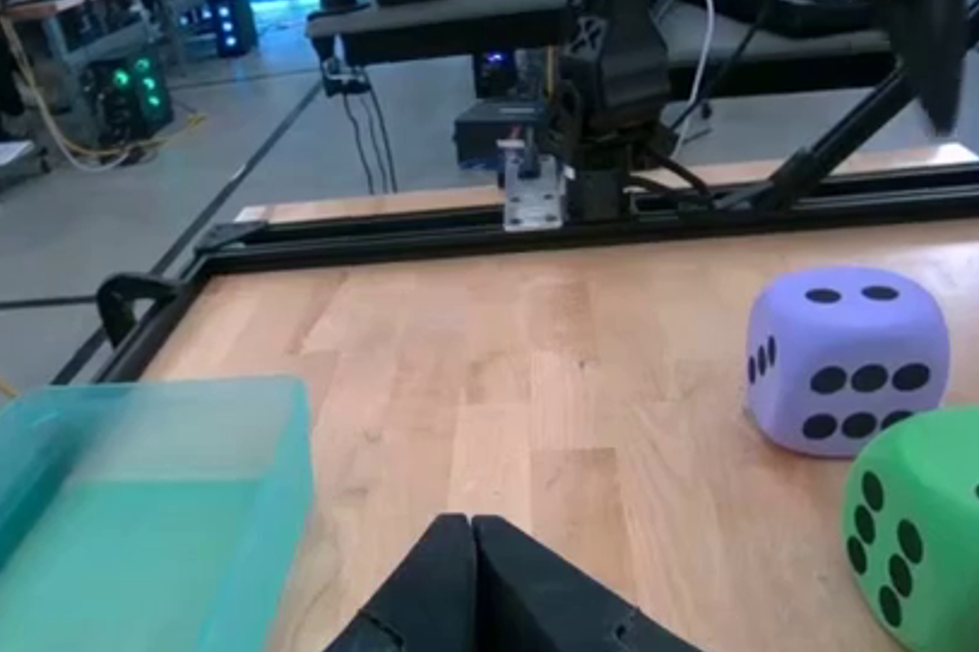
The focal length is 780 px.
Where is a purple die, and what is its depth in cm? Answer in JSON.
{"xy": [847, 323], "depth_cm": 37.1}
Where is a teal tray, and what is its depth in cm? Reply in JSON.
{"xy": [70, 588], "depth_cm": 41.5}
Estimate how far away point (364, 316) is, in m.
0.624
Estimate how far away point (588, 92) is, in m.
0.608
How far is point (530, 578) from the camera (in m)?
0.083
